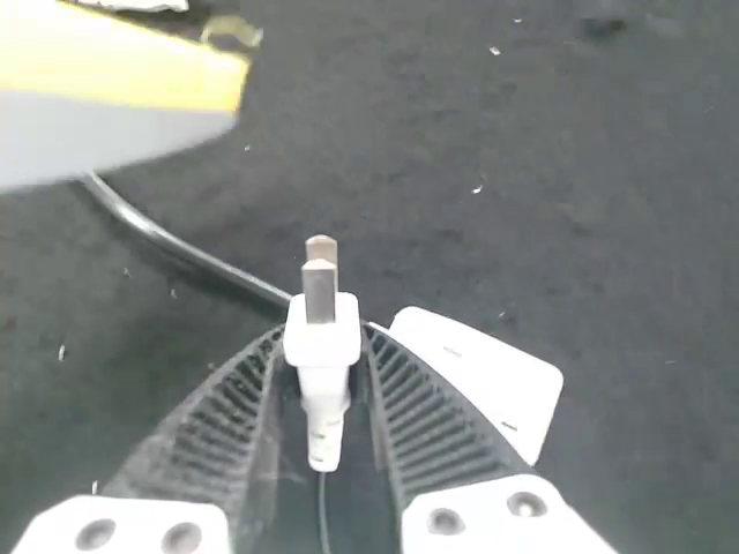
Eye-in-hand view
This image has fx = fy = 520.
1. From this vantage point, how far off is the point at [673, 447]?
~163 millimeters
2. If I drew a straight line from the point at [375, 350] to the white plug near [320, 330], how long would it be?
~14 millimeters
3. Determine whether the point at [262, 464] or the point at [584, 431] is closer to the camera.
the point at [262, 464]
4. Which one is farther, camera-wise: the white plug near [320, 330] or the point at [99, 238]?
the point at [99, 238]
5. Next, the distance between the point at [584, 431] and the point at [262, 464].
~112 millimeters
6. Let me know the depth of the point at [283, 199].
~176 millimeters
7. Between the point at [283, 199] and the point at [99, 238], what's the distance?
~58 millimeters
